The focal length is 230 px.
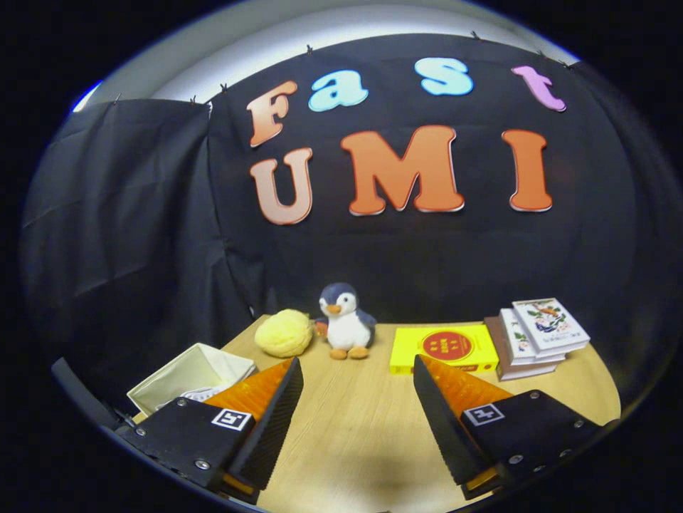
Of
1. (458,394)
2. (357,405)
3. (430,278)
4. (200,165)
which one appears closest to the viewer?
(458,394)

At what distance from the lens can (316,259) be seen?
91.0 centimetres

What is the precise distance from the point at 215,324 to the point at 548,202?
149.5 cm

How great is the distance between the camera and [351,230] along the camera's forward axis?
803mm

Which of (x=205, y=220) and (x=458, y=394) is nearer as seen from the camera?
(x=458, y=394)

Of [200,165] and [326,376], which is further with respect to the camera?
[200,165]

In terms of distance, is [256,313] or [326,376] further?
[256,313]

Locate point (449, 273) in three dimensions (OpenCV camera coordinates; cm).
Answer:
(34.8, 6.2, 69.3)

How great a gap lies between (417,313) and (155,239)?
118.0 centimetres

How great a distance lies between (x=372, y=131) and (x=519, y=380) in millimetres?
904

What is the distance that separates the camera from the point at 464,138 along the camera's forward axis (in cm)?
55.1

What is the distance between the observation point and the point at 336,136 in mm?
718

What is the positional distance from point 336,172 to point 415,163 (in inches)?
10.72

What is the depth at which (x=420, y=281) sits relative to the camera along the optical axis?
74.3 centimetres

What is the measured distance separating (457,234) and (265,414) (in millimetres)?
712

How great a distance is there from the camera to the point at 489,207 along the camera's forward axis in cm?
58.5

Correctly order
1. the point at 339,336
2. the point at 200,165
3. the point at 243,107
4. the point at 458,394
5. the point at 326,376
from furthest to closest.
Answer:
the point at 200,165 > the point at 243,107 > the point at 339,336 > the point at 326,376 > the point at 458,394

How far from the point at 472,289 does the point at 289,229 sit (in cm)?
72.7

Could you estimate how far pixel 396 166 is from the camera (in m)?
0.668

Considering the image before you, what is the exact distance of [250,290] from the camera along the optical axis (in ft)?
3.664

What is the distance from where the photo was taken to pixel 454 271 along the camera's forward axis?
68.4cm

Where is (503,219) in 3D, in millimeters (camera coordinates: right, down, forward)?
(484, -136, 575)

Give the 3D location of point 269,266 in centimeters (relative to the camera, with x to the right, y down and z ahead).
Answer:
(-34.4, 5.4, 107.5)
